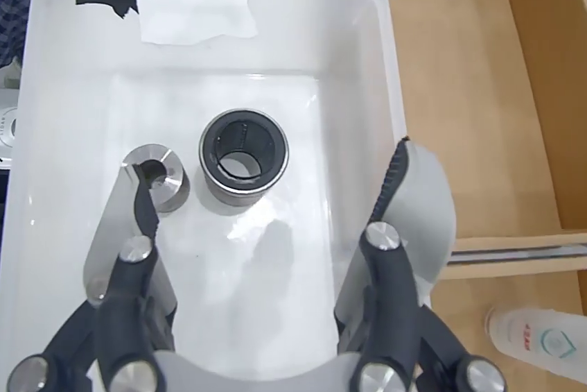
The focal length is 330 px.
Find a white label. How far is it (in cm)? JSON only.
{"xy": [199, 16], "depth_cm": 21.1}
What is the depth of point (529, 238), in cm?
20.4
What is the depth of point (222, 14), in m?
0.210
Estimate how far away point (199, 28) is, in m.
0.223
